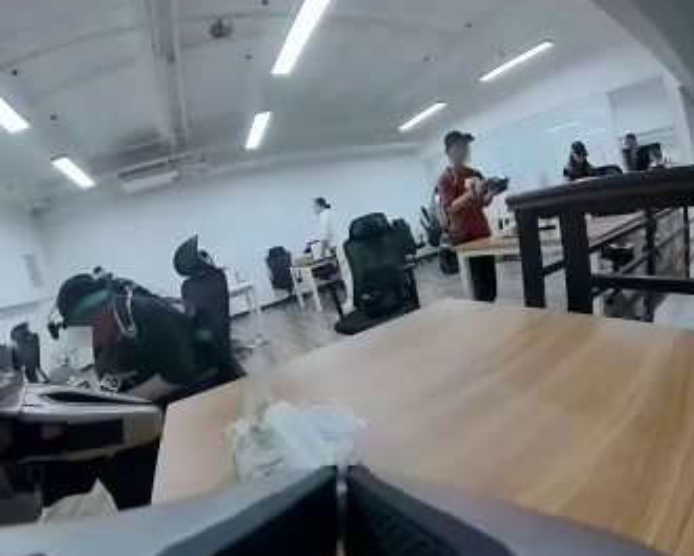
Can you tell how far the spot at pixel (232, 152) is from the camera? about 543.8 cm
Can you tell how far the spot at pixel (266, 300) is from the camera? about 562.7 cm
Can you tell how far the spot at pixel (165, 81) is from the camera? about 333.8 cm
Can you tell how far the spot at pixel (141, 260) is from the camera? about 485.7 cm
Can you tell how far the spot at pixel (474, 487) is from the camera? about 25.0 cm
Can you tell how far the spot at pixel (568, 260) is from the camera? about 73.5 cm
